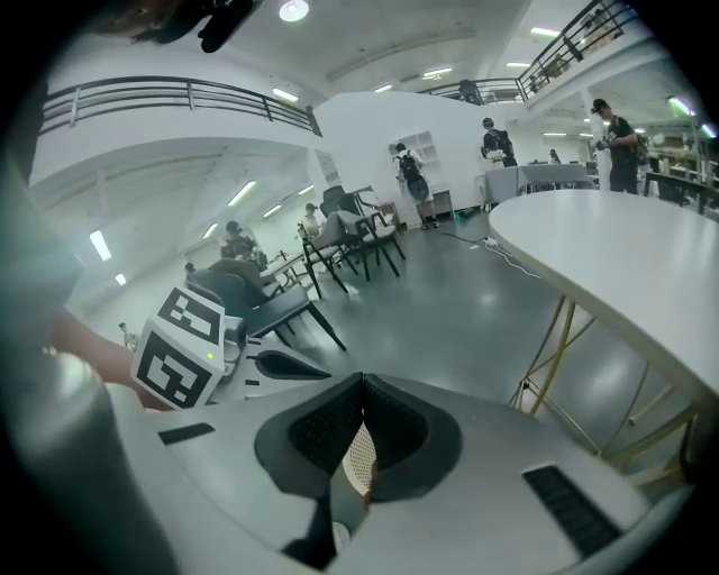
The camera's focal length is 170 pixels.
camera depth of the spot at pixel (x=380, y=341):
1078 millimeters.
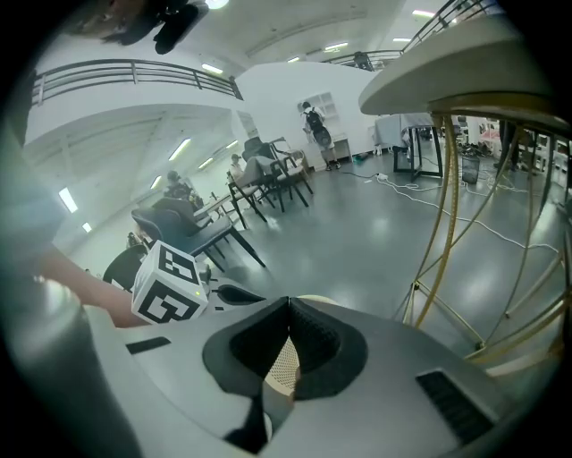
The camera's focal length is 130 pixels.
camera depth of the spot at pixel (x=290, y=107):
3135 millimeters.
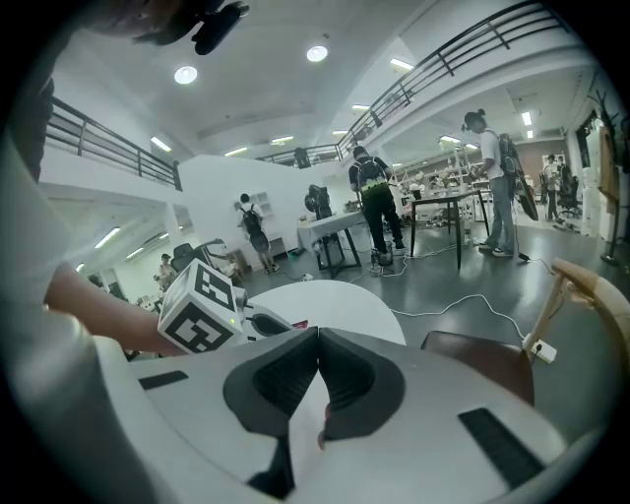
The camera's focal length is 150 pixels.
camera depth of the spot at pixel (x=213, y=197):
3727 millimeters.
